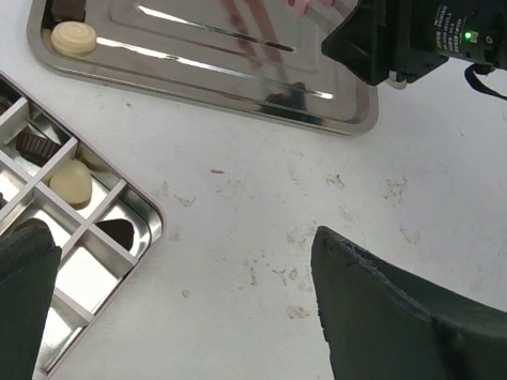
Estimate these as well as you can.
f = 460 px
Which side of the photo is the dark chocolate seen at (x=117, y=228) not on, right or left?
right

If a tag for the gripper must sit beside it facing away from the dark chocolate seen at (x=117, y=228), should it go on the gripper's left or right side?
right

